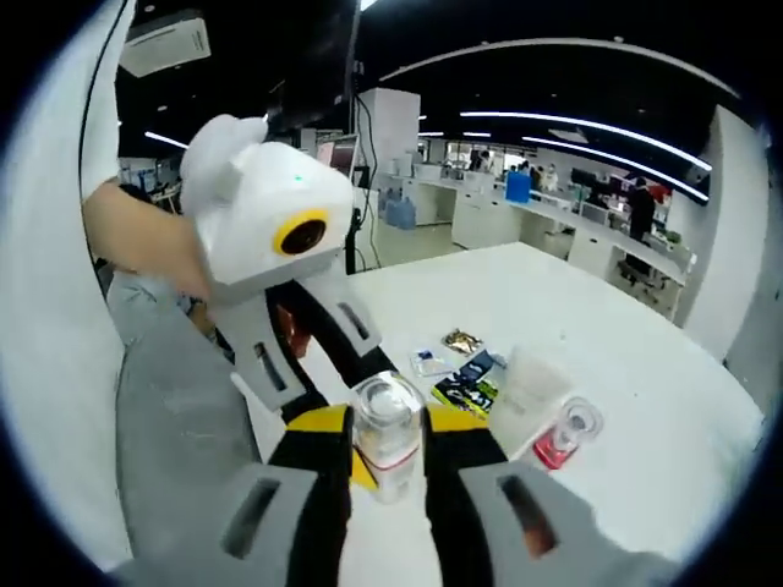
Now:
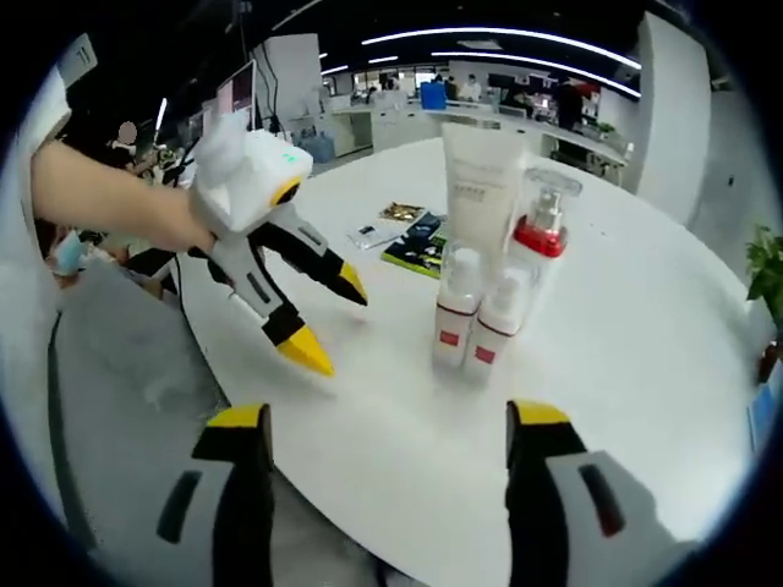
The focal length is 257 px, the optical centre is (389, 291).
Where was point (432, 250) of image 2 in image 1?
[476, 395]
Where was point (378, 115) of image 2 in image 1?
[463, 195]
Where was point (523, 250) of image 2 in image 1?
[534, 459]
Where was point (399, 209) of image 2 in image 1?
[460, 338]
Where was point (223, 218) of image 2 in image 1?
moved
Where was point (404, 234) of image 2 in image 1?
[457, 370]
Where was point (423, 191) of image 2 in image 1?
[487, 319]
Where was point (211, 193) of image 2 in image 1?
moved
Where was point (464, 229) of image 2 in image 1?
[499, 426]
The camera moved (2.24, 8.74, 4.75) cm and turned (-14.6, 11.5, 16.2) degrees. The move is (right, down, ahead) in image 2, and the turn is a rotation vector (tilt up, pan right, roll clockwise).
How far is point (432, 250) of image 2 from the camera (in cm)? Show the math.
In image 1: (476, 395)
Lens distortion: too large to triangulate
Depth ~ 34.6 cm
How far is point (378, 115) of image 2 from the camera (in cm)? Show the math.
In image 1: (463, 195)
Lens distortion: too large to triangulate
Depth ~ 248.4 cm
